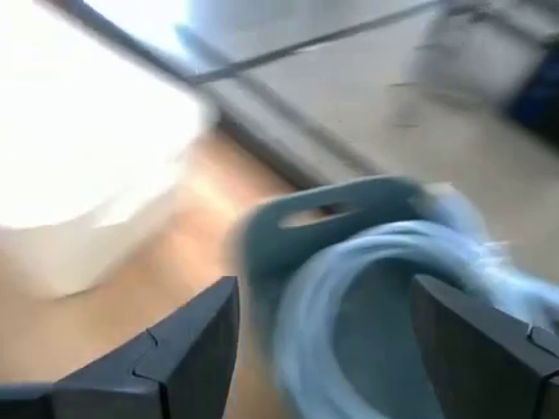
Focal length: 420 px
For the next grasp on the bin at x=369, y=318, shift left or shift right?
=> right
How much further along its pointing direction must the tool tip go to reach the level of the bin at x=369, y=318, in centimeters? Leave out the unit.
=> 14.9
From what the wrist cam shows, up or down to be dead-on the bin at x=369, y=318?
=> down
